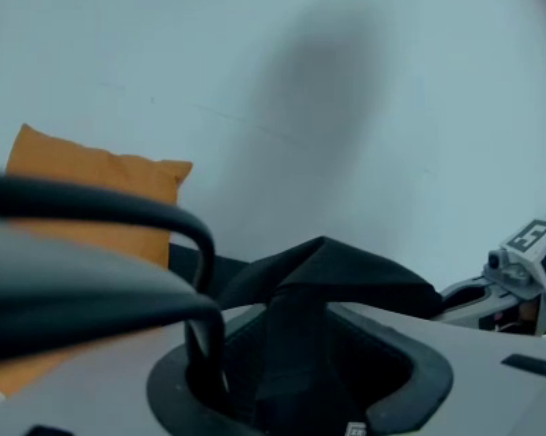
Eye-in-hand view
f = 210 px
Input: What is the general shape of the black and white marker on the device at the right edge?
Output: Roughly square
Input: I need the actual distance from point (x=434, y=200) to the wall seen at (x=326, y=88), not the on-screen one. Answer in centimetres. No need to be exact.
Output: About 43 centimetres.
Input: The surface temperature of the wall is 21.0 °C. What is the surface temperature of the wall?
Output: 21.0 °C
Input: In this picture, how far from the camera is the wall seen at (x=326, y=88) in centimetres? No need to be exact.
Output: About 37 centimetres from the camera.
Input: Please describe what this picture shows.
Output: The picture shows a dark fabric item held up near a dark gripper above a pale surface, with an orange cushion to the left, part of a grey and white mechanical device to the right, and a plain pale wall behind.
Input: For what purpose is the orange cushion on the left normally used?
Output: Resting or leaning against comfortably
